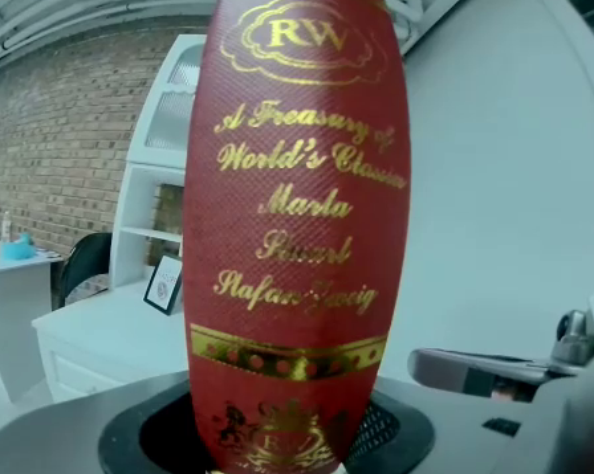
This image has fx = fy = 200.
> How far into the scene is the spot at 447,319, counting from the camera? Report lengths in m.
0.681 metres
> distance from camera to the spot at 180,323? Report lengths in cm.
53.0 centimetres
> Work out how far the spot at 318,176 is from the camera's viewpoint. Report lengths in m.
0.044 metres
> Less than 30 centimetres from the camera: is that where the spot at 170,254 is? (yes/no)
No
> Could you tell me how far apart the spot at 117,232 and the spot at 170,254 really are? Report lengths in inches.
9.3 inches
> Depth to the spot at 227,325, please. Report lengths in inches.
1.8 inches
